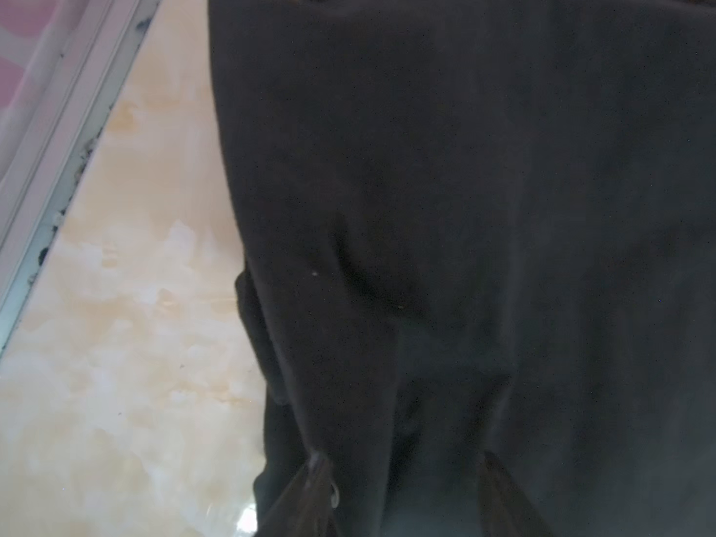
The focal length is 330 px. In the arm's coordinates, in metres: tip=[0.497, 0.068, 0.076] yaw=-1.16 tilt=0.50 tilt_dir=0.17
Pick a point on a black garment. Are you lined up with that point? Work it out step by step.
Black garment: pixel (553, 219)
Going straight down, the gripper lands at: (387, 415)
Offset right in the image ≈ 0.070 m
Offset up in the image ≈ 0.075 m
Image right, in the arm's axes = (cos(yaw), sin(yaw)) = (cos(-1.16), sin(-1.16)) = (0.399, -0.917)
Image up, in the arm's axes = (-sin(yaw), cos(yaw)) = (0.917, 0.399)
Move = offset right · image right + offset up · image up = 0.070 · (0.399, -0.917) + 0.075 · (0.917, 0.399) = (0.097, -0.034) m
New position = tip + move = (0.497, 0.068) + (0.097, -0.034) = (0.594, 0.034) m
Length of the move = √(0.097² + (-0.034)²) = 0.103 m
Lined up (within 0.02 m)? 0.103 ≥ 0.02, so no
